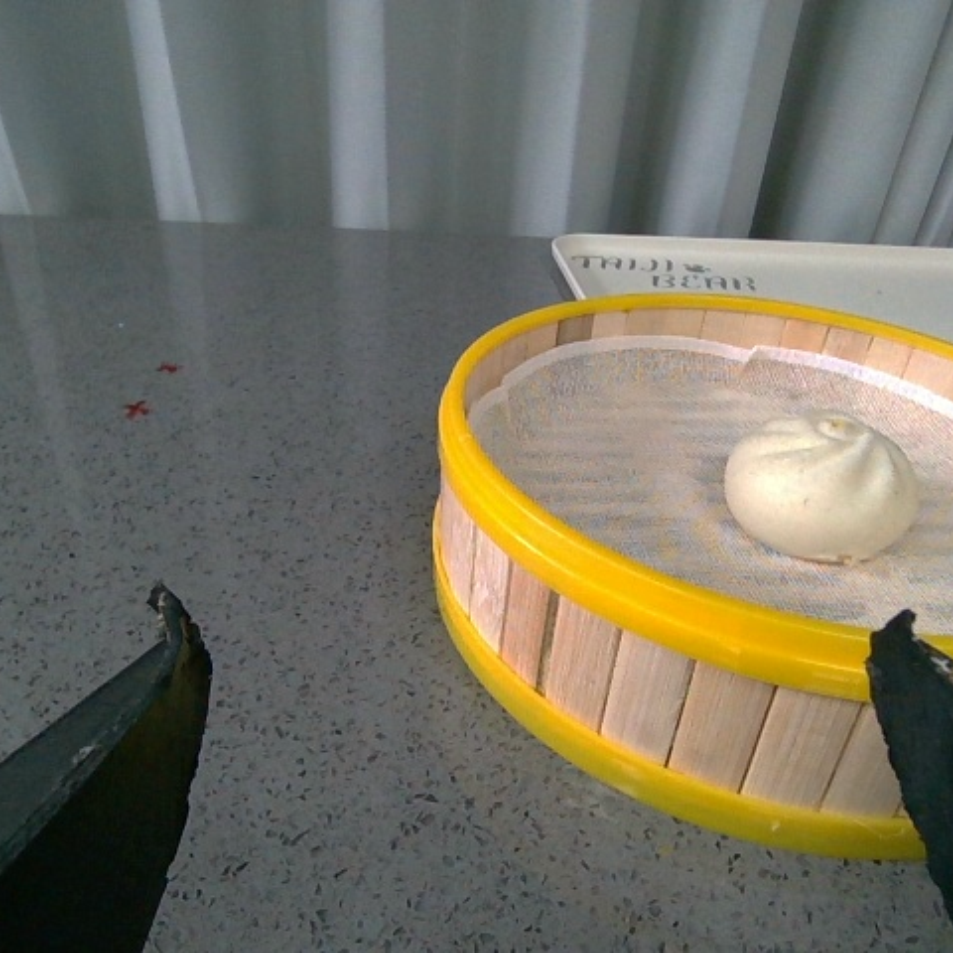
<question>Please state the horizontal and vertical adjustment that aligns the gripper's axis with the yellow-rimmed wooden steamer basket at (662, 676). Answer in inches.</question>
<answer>right 1.5 in, down 2.4 in</answer>
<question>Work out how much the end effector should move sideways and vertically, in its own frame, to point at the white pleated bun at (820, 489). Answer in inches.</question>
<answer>right 4.0 in, down 2.0 in</answer>
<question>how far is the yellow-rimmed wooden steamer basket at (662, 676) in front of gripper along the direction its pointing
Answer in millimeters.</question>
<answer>61 mm</answer>
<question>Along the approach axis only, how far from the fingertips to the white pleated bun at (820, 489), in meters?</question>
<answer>0.131 m</answer>
